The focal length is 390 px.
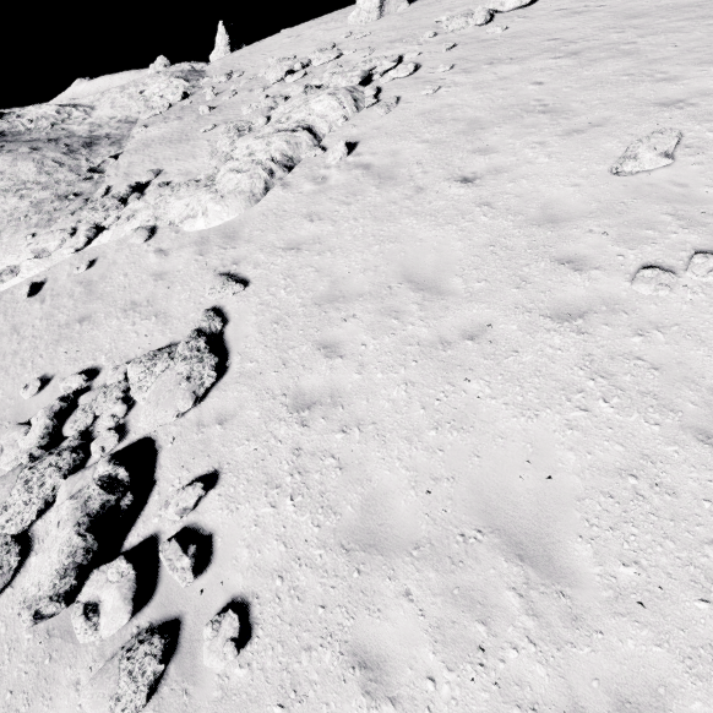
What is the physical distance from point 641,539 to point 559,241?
15.1 feet

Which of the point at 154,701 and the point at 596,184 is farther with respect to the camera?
the point at 596,184

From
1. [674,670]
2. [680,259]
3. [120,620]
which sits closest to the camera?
[674,670]

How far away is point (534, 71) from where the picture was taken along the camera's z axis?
10.8m

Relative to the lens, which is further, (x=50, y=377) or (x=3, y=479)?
(x=50, y=377)

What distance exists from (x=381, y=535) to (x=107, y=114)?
27944 mm

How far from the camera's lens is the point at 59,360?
876cm

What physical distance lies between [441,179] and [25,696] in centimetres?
1089

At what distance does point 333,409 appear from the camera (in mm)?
5968

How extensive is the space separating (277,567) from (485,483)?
2765 millimetres

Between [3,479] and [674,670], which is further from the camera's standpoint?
[3,479]

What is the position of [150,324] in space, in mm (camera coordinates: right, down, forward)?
(-4610, -734, 8639)

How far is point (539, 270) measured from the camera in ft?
21.0

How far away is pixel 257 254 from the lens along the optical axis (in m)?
9.08

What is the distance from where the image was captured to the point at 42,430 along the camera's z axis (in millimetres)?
7016

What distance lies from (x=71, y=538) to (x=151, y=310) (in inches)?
202

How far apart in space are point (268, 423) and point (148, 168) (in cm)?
1424

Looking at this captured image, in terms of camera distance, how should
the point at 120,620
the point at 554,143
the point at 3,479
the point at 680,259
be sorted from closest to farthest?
1. the point at 120,620
2. the point at 680,259
3. the point at 3,479
4. the point at 554,143

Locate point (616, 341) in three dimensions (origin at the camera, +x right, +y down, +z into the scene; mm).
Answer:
(3492, -213, 5331)

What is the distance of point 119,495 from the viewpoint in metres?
5.81

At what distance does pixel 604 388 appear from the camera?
5.02 m

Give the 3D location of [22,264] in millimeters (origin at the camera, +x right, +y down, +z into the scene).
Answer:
(-10586, -2943, 12152)

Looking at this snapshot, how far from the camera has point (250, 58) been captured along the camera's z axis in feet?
83.6
